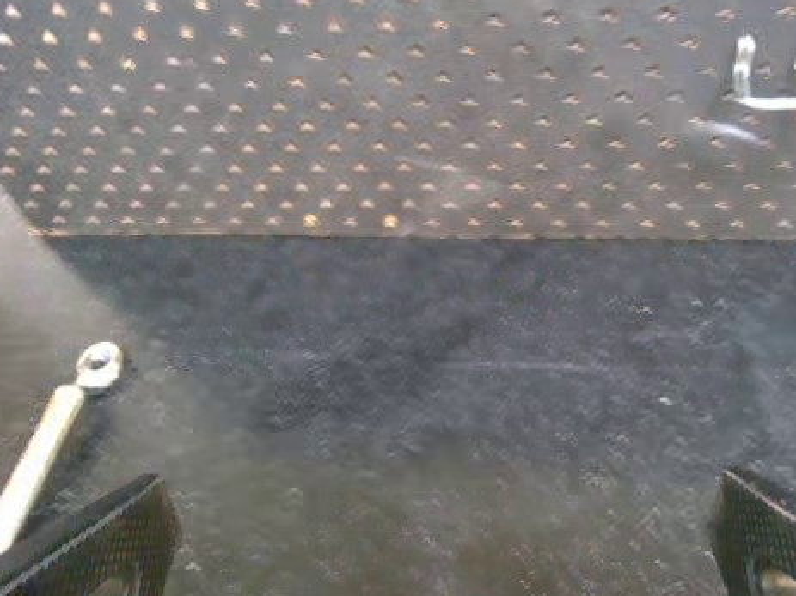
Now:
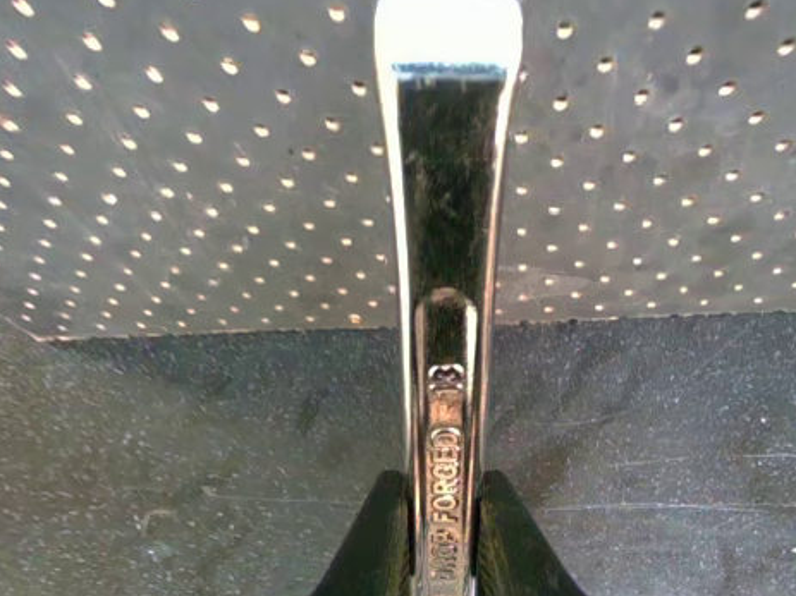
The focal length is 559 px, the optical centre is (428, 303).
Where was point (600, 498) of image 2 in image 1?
[498, 358]
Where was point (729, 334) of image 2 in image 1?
[623, 251]
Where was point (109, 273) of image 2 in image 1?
[113, 152]
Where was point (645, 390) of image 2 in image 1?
[548, 286]
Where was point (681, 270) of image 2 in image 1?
[577, 180]
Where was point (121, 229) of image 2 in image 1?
[131, 98]
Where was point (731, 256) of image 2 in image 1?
[615, 166]
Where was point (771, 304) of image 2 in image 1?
[658, 229]
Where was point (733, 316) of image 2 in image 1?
[627, 240]
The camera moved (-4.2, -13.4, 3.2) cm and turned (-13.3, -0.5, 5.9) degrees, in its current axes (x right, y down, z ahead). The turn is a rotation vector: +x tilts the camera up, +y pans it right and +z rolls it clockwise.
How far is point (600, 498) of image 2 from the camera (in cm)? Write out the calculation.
In image 1: (498, 358)
Lens distortion: small
Without the rotation = (498, 358) rotated by (13.3, 0.5, -5.9) degrees = (502, 220)
Parallax in y = 220 − 498 = -278 px
Pixels from centre = 220 − 303 = -83 px
Depth = (focal length × move down − pixels from centre × move ahead) ÷ parallax = (559 × (-13.4) − (-83) × 3.2) ÷ (-278) = (-7490.6 − (-265.6)) ÷ (-278) = -7225 ÷ (-278) = 26.0 cm
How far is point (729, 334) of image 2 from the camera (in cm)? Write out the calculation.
In image 1: (623, 251)
Lens distortion: small
Without the rotation = (623, 251) rotated by (13.3, 0.5, -5.9) degrees = (626, 93)
Parallax in y = 93 − 334 = -241 px
Pixels from centre = 93 − 303 = -210 px
Depth = (focal length × move down − pixels from centre × move ahead) ÷ parallax = (559 × (-13.4) − (-210) × 3.2) ÷ (-241) = (-7490.6 − (-672)) ÷ (-241) = -6818.6 ÷ (-241) = 28.3 cm
